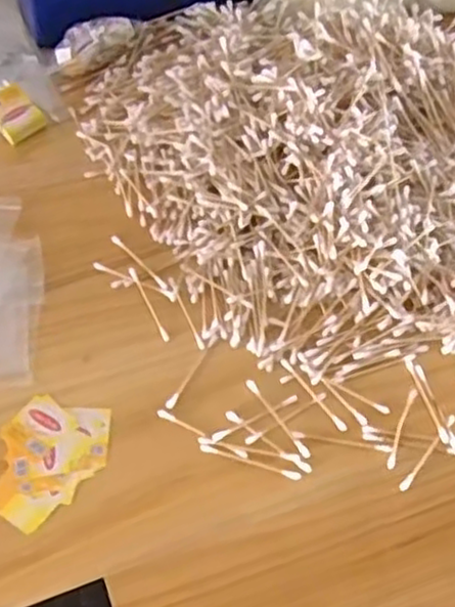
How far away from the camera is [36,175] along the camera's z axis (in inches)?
25.90

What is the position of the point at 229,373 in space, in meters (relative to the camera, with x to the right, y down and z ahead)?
(0.002, 0.054, 0.554)

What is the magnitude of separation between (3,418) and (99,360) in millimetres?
85

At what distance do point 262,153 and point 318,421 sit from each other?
0.24 metres

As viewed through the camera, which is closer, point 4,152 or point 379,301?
point 379,301

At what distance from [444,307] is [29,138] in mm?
405

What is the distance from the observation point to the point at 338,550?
1.566ft

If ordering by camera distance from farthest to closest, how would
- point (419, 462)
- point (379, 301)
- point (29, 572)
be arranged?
1. point (379, 301)
2. point (419, 462)
3. point (29, 572)

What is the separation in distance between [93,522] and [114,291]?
194 millimetres

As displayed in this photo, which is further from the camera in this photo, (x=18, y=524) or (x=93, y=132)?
(x=93, y=132)

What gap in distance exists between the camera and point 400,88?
0.68m

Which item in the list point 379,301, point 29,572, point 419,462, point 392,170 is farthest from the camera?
point 392,170

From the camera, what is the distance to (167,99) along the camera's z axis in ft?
2.17

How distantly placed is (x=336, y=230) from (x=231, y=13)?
0.30 meters

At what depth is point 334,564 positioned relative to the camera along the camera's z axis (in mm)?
472

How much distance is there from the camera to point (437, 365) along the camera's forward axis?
0.56m

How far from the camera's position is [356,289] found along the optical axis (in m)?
0.58

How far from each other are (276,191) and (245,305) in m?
0.11

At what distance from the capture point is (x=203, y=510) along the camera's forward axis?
1.605 ft

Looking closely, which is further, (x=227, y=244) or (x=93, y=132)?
(x=93, y=132)

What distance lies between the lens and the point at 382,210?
0.61 metres

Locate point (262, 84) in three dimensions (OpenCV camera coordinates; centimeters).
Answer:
(2.9, -18.6, 63.7)

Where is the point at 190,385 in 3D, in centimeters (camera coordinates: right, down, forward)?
(-2.8, 6.3, 54.7)
